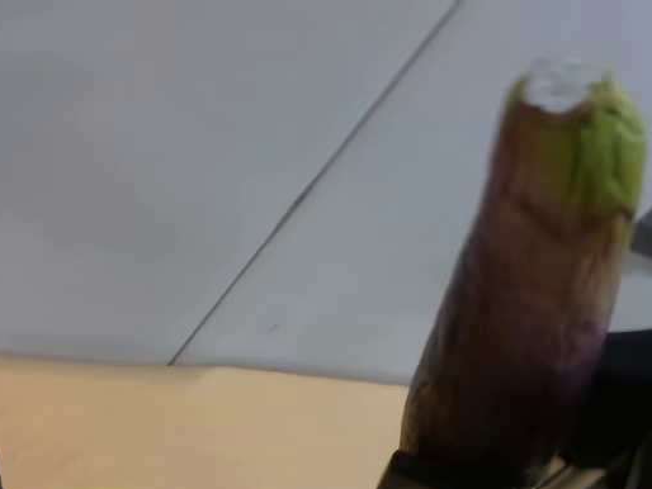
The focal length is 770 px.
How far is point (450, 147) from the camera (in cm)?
59.6
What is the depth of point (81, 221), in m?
0.507
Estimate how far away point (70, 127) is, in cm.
44.8
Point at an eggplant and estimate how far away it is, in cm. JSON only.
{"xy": [524, 292], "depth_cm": 16.1}
